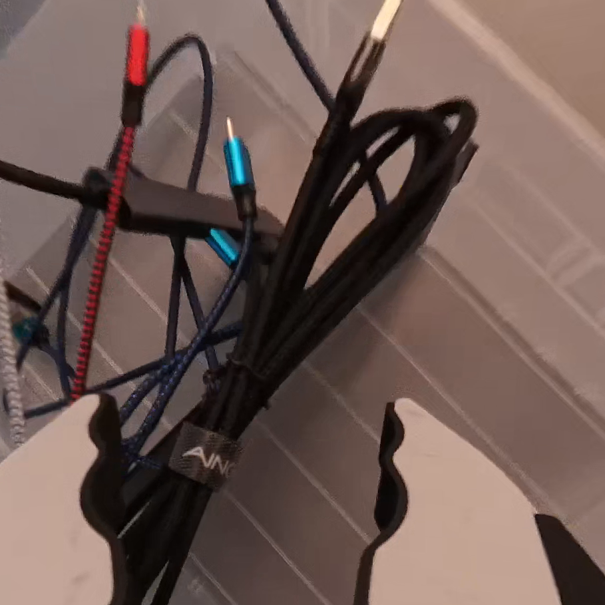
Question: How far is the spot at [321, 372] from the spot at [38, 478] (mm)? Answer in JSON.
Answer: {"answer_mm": 168}

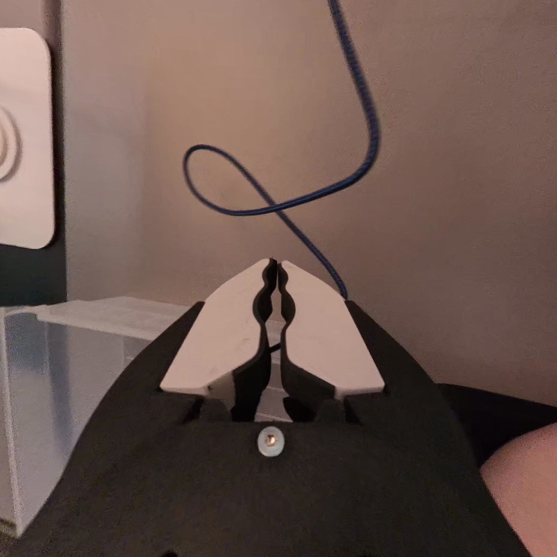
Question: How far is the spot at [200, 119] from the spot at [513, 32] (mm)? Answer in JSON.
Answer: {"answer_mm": 260}

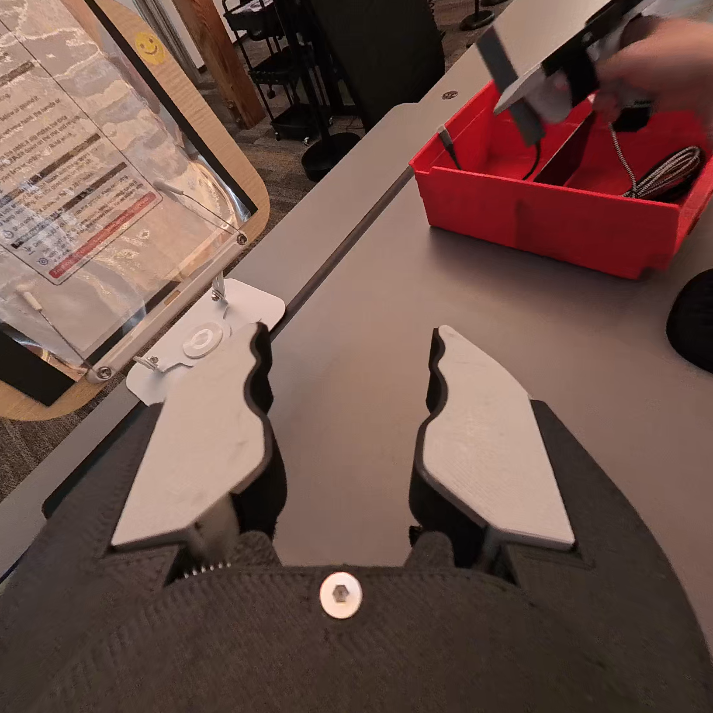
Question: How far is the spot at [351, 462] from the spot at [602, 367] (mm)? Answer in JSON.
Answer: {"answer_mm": 265}

